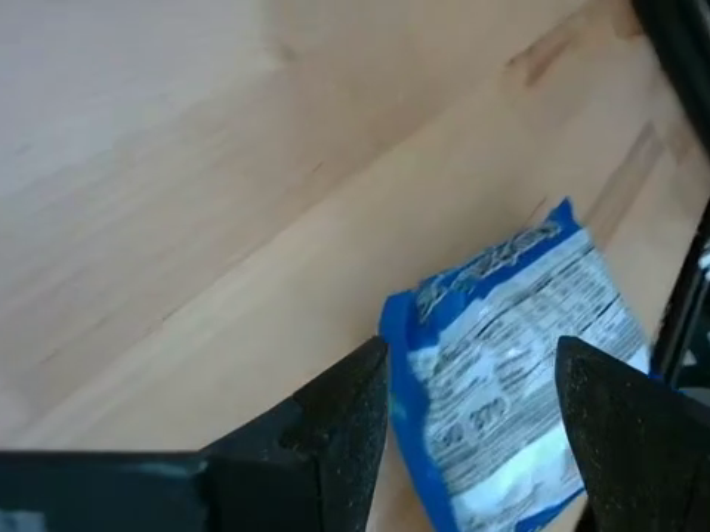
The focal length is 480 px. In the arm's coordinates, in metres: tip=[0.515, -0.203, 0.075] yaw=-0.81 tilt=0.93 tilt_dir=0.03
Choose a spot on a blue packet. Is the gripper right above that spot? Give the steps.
Blue packet: at (474, 327)
Where the gripper would land: (322, 372)
Offset right in the image ≈ 0.033 m
Offset up in the image ≈ 0.014 m
Image right, in the arm's axes = (cos(yaw), sin(yaw)) = (cos(-0.81), sin(-0.81)) = (0.689, -0.724)
Image up, in the arm's axes = (-sin(yaw), cos(yaw)) = (0.724, 0.689)
Move = offset right × image right + offset up × image up = 0.033 × (0.689, -0.724) + 0.014 × (0.724, 0.689) = (0.033, -0.014) m
New position = tip + move = (0.515, -0.203) + (0.033, -0.014) = (0.548, -0.217) m
Distance to move = √(0.033² + (-0.014)²) = 0.036 m
Lined up (within 0.02 m)? 0.036 ≥ 0.02, so no
